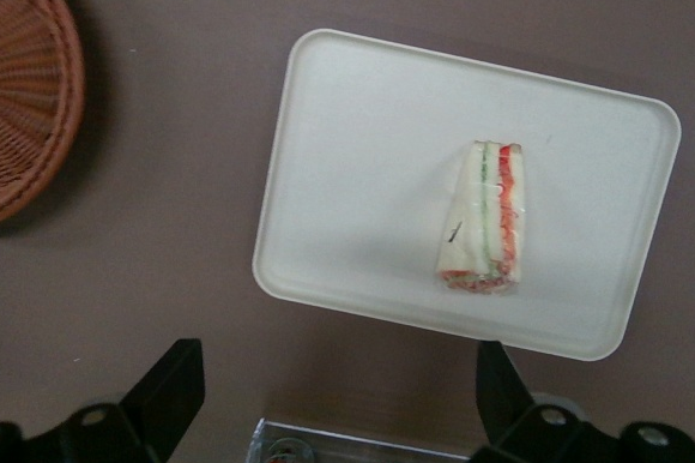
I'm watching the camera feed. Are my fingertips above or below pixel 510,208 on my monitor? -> below
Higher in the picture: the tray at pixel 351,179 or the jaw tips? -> the tray at pixel 351,179
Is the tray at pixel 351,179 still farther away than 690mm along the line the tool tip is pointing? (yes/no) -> no
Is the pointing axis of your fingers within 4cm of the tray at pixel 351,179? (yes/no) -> yes
